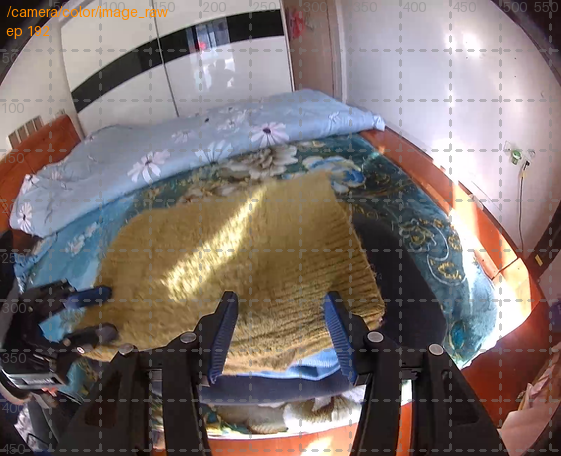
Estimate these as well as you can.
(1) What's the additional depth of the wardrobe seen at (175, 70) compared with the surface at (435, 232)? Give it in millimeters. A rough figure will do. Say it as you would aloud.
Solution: Eight hundred eighty-four millimetres
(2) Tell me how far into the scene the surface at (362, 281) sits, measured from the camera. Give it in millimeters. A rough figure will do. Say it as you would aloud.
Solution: One hundred thirty millimetres
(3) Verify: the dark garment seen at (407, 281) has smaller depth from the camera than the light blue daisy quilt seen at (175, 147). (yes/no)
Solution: Yes
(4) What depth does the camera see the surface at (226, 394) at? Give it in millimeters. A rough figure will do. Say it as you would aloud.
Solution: One hundred seventy-one millimetres
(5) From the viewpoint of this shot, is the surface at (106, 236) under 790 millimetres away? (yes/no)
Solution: Yes
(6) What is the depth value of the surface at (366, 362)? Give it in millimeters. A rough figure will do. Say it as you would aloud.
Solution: Sixty-six millimetres
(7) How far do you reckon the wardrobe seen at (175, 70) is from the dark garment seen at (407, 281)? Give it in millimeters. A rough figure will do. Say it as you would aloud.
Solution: Two thousand sixty-nine millimetres
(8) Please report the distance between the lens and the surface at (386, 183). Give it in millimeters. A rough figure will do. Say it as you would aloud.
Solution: Four hundred sixty-one millimetres
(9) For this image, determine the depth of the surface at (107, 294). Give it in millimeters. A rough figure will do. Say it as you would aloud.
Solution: One hundred fifty-seven millimetres
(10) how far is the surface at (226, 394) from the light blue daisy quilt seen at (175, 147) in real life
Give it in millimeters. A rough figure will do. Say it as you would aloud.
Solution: Eight hundred forty-two millimetres
